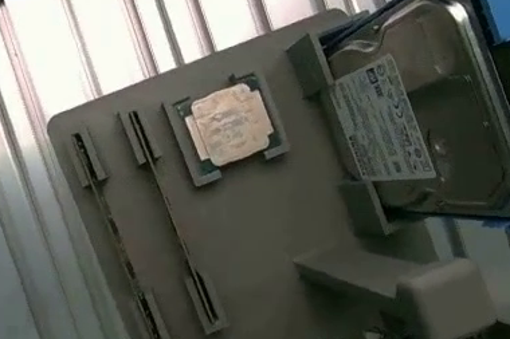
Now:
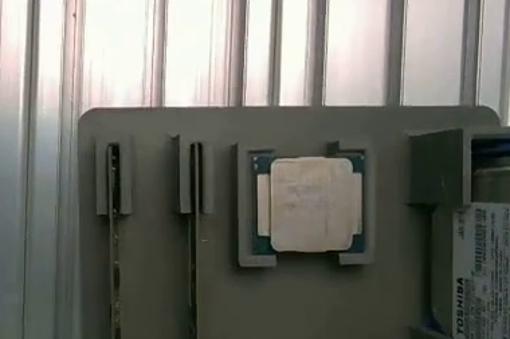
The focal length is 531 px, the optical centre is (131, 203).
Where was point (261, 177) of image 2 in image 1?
[187, 119]
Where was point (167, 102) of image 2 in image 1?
[104, 92]
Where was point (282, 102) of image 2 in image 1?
[186, 60]
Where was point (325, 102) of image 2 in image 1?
[217, 48]
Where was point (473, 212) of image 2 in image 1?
[338, 87]
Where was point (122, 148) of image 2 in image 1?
[83, 134]
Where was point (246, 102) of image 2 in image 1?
[161, 70]
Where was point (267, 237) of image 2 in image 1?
[208, 159]
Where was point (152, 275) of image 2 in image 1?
[138, 216]
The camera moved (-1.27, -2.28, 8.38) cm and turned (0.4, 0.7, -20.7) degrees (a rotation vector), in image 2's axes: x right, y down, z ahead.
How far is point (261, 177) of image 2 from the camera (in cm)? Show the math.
In image 1: (187, 119)
Lens distortion: small
Without the rotation = (187, 119) rotated by (-0.4, -0.7, 20.7) degrees = (206, 147)
Parallax in x = 206 - 261 = -55 px
Pixels from centre = 206 - 131 = 75 px
Depth = (focal length * move right - pixels from centre * move ahead) / parallax = (531 * (-1.27) - 75 * 8.38) / (-55) = (-674.37 - 628.5) / (-55) = -1302.87 / (-55) = 23.7 cm
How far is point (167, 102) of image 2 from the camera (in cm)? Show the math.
In image 1: (104, 92)
Lens distortion: small
Without the rotation = (104, 92) rotated by (-0.4, -0.7, 20.7) degrees = (138, 92)
Parallax in x = 138 - 167 = -29 px
Pixels from centre = 138 - 131 = 7 px
Depth = (focal length * move right - pixels from centre * move ahead) / parallax = (531 * (-1.27) - 7 * 8.38) / (-29) = (-674.37 - 58.66) / (-29) = -733.03 / (-29) = 25.3 cm
